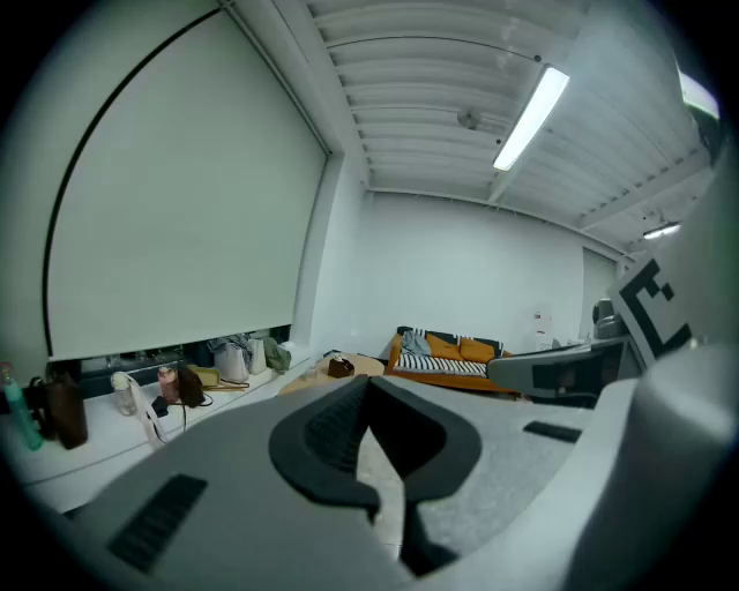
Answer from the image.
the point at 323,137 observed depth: 1.46 m
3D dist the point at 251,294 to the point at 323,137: 1.73 m
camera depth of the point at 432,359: 1.95 m
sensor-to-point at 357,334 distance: 2.64 m
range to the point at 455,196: 2.32 m
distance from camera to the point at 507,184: 1.74 m
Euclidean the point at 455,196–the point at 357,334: 2.61 m
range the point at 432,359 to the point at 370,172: 2.82 m
